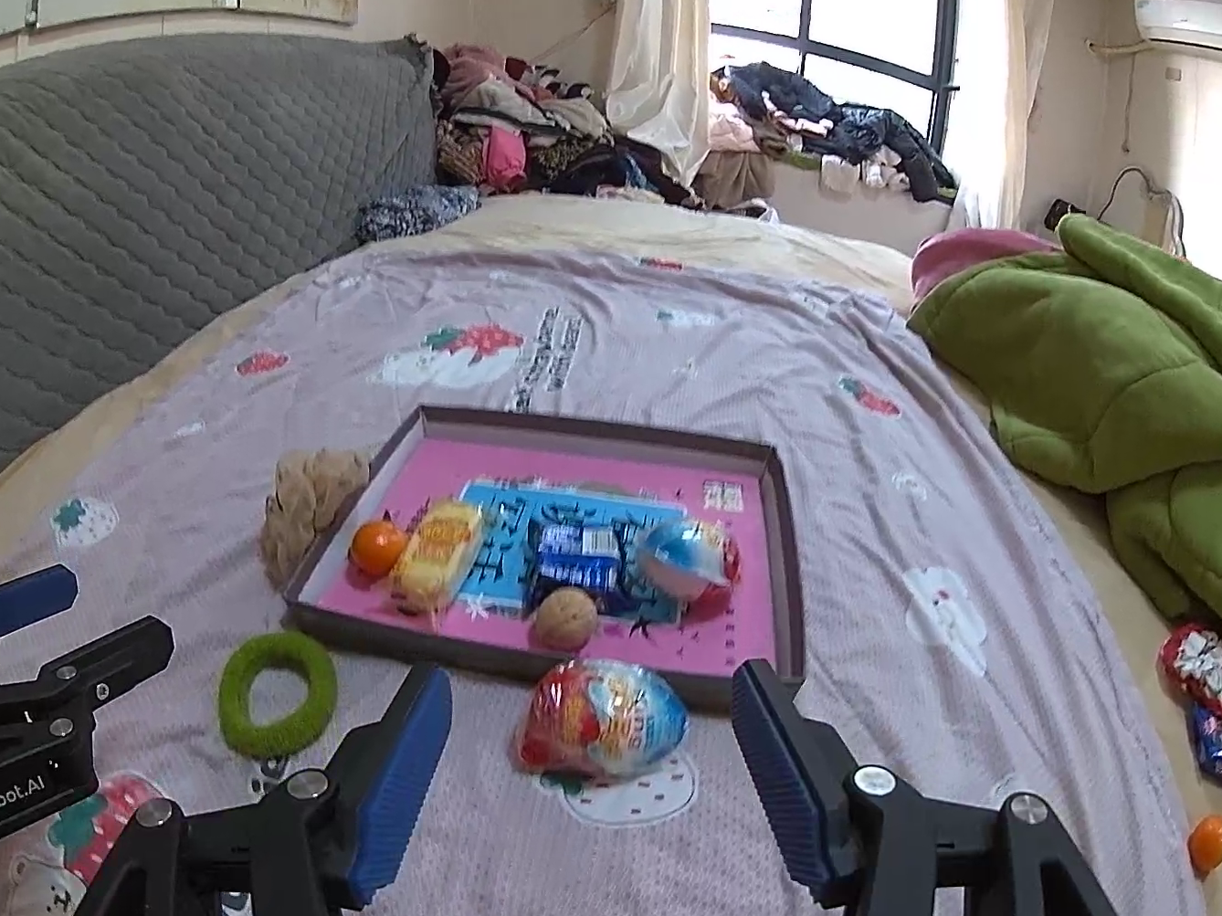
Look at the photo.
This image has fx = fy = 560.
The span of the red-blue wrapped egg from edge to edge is 74 mm.
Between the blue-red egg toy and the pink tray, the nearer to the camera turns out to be the blue-red egg toy.
